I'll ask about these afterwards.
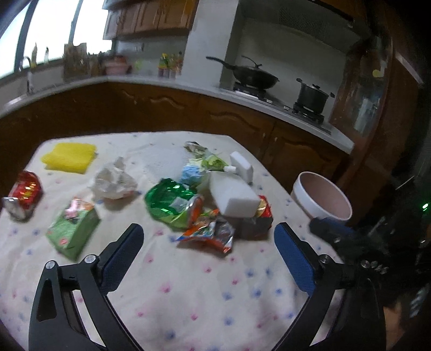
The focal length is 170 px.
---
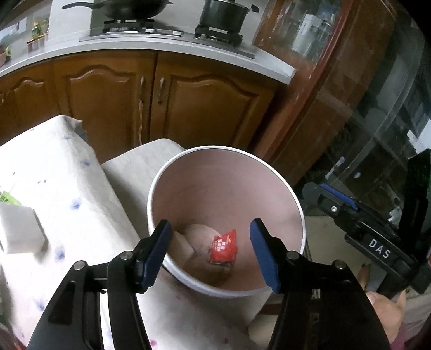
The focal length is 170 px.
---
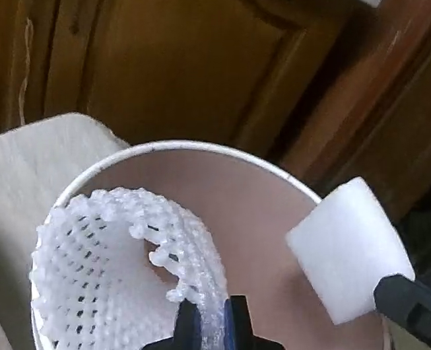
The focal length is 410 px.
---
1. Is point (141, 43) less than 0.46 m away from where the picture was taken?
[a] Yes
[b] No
b
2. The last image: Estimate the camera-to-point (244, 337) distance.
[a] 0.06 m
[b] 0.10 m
b
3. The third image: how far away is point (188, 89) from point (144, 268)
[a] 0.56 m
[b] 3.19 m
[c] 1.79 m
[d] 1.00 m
a
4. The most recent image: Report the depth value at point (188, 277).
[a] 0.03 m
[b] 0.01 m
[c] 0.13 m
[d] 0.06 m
c
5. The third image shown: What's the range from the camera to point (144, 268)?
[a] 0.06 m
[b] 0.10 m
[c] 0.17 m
c
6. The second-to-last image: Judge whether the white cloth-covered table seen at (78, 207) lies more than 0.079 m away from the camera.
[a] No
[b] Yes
b
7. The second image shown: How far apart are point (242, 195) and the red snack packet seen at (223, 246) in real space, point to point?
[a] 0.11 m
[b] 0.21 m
a
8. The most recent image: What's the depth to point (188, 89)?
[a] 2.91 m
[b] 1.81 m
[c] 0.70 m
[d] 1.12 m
c
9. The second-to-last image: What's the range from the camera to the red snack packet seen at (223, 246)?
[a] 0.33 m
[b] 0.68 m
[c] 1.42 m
a
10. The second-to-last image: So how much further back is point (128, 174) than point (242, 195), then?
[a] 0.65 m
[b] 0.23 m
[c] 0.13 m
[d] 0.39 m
c
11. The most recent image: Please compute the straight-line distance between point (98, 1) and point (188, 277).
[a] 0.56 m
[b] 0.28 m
a
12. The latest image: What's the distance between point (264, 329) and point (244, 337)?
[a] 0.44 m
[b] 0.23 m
b
